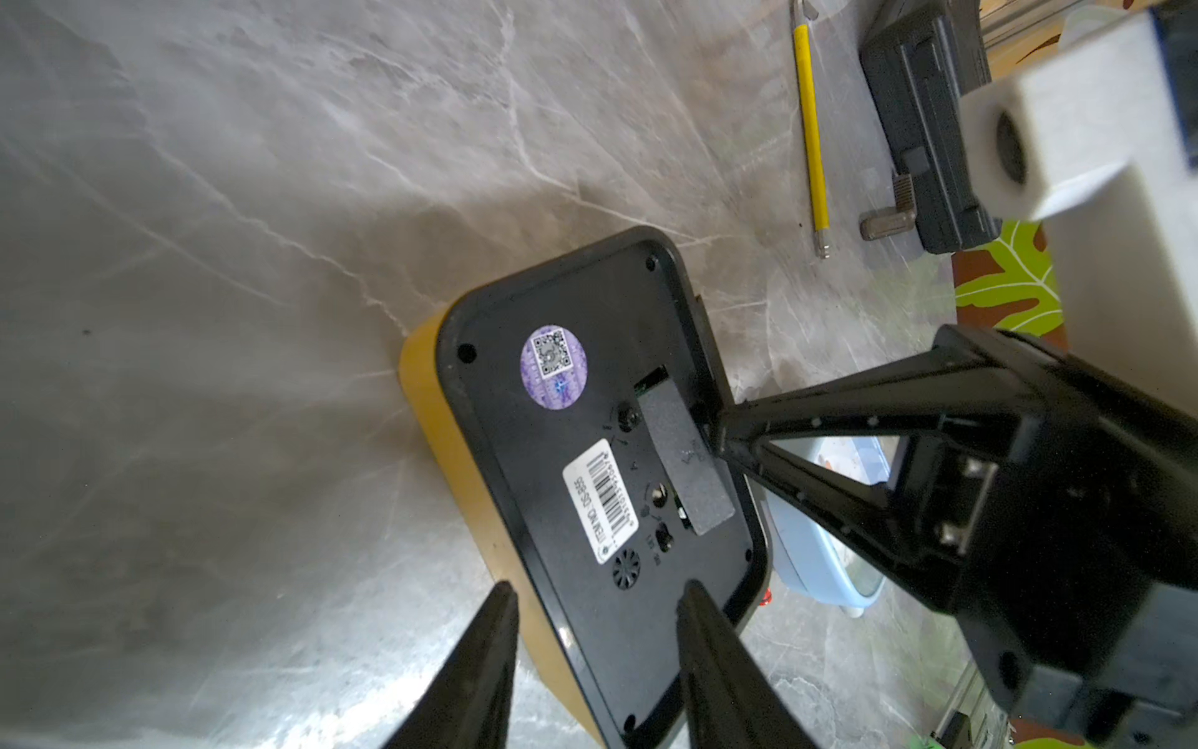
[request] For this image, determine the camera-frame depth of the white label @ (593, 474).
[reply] about 13 cm
